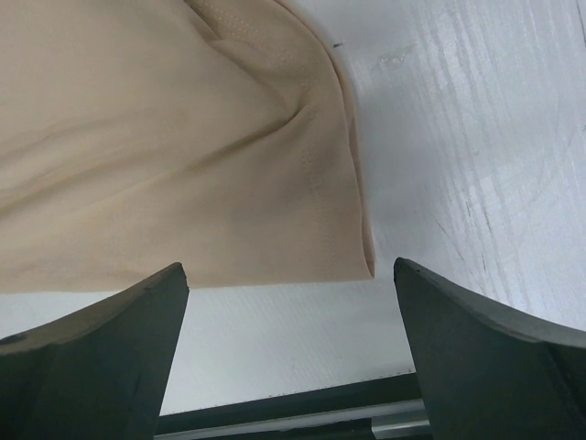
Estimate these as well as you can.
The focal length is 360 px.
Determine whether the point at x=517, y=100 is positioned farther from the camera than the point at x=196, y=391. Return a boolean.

False

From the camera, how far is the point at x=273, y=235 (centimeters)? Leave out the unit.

19

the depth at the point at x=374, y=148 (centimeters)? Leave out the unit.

17

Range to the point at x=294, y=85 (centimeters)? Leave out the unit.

16

